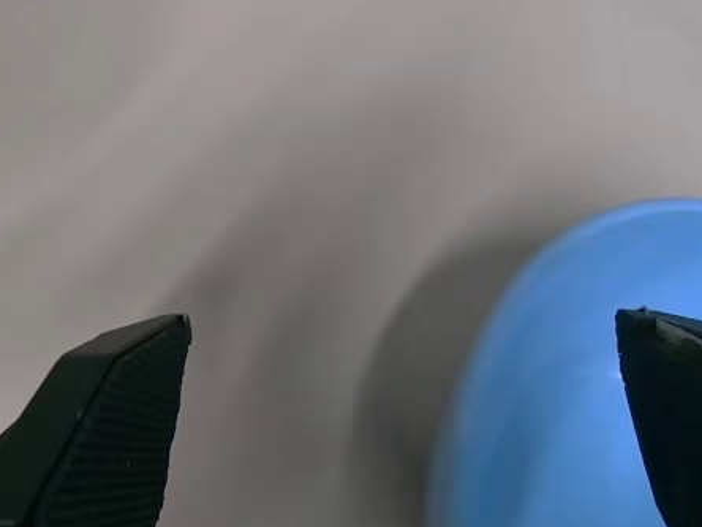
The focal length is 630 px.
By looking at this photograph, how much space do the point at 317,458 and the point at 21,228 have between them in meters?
0.090

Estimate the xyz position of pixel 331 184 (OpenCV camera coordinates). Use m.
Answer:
(-0.006, -0.023, 0.180)

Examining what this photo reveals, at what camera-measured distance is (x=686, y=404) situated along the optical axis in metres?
0.081

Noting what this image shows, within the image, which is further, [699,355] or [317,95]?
[317,95]

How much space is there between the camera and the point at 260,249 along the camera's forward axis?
166 mm

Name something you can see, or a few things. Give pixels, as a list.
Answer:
- blue bowl [568,439]

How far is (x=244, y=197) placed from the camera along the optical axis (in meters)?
0.171

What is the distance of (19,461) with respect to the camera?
6.2cm

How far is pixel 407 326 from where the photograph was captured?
0.168m

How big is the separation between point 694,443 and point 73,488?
0.240 ft

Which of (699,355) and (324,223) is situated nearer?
(699,355)

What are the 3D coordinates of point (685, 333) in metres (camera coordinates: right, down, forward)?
(0.045, 0.009, 0.084)

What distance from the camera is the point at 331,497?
0.464 ft

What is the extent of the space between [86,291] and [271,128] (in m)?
0.070

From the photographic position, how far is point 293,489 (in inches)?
5.49

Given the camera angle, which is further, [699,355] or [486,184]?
[486,184]

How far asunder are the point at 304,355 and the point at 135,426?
8.1cm

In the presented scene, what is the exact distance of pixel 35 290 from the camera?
0.145 metres
